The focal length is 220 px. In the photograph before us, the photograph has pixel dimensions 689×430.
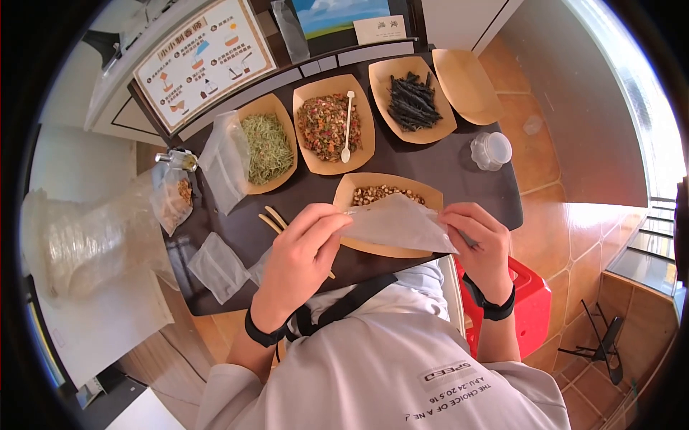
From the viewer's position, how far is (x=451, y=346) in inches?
8.78

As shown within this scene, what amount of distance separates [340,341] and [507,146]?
40.2 cm

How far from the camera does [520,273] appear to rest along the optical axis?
610 mm

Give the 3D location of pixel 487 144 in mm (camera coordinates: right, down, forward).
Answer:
(215, -142, 289)

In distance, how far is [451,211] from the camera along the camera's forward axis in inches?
10.15

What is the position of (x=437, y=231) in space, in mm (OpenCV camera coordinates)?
(89, 0, 227)

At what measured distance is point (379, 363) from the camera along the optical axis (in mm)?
212

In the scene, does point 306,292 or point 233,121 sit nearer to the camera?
point 306,292

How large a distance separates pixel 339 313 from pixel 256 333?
157 millimetres

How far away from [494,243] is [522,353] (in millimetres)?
674

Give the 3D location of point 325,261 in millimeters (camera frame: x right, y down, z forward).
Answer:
(-32, 32, 241)

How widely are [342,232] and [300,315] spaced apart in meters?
0.23

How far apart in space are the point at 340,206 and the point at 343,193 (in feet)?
0.07

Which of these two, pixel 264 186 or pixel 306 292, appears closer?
pixel 306 292

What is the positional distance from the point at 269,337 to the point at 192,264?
0.910 feet

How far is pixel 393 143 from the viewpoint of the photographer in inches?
15.17

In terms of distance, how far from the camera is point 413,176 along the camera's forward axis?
15.052 ft

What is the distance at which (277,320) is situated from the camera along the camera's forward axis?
0.23m

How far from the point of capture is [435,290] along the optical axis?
0.44 m

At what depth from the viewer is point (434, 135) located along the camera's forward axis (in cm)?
32.5
